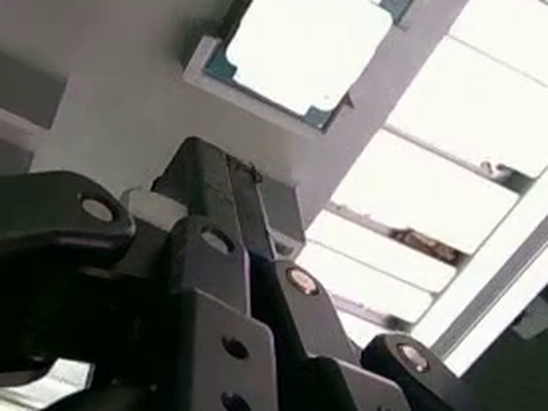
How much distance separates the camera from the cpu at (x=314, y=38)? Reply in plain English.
The estimated depth of the cpu at (x=314, y=38) from the camera is 259 millimeters.

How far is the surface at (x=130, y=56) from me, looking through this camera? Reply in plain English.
In this image, the depth of the surface at (x=130, y=56) is roughly 271 millimeters.

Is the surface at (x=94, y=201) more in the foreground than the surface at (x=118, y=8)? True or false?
True.

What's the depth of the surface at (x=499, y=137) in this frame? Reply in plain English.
The surface at (x=499, y=137) appears at a camera distance of 308 millimeters.

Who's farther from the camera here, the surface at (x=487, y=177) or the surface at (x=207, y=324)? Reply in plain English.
Of the two, the surface at (x=487, y=177) and the surface at (x=207, y=324), the farther is the surface at (x=487, y=177).

